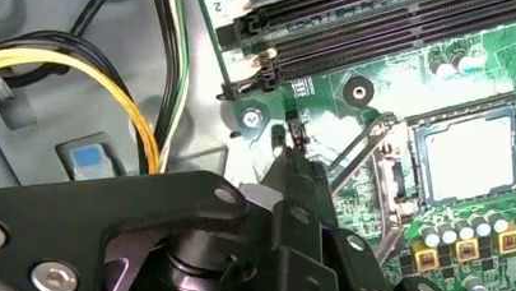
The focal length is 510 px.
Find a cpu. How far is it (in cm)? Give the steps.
Location: (469, 156)
Opposite edges: (421, 170), (515, 144)
Size in pixels = √((515 - 421)² + (170 - 144)²) = 98 px
Real size ≈ 3.8 cm
Distance = focal length × real size / size in pixels = 510 × 3.8 / 98 = 19.8 cm
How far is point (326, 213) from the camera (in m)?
0.14
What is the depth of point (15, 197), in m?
0.08
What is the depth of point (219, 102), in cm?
20.9
